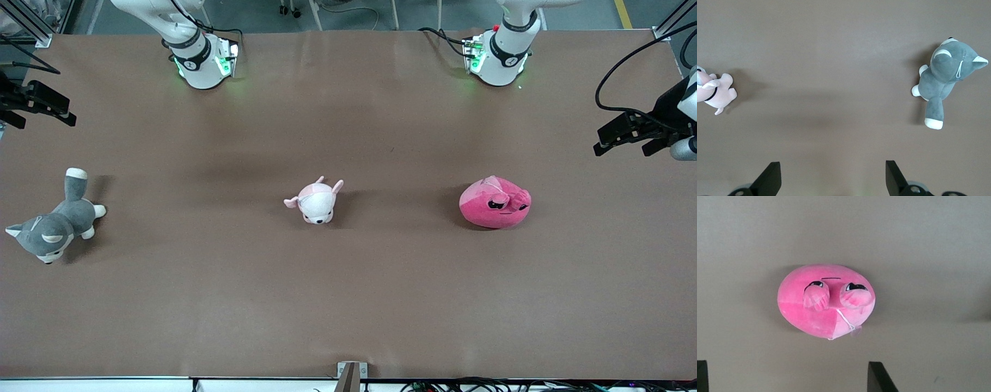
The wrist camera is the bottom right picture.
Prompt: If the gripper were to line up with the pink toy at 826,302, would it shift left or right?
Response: Right.

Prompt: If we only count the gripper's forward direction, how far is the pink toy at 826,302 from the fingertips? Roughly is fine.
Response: About 29 centimeters.

